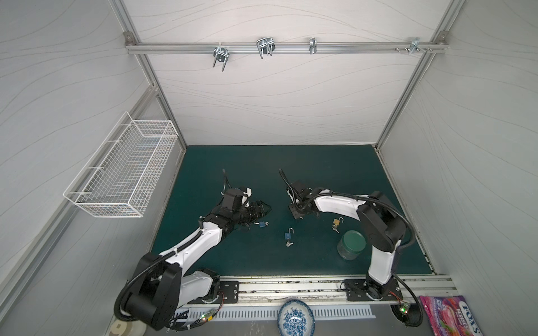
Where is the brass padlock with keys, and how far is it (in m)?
(336, 222), 0.926 m
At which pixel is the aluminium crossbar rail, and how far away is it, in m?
(131, 47), 0.783 m
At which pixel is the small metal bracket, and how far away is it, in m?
(312, 48), 0.798 m
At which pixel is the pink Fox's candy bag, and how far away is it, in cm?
(447, 315), 69.2 cm
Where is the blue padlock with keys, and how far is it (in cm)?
(287, 235), 88.3 cm
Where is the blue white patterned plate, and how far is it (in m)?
(295, 317), 0.695 m
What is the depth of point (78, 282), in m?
0.576
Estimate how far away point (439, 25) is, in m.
0.790
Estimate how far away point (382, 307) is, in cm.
72.8
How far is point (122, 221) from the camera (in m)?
0.756
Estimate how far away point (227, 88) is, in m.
0.982
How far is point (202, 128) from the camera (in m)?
1.171
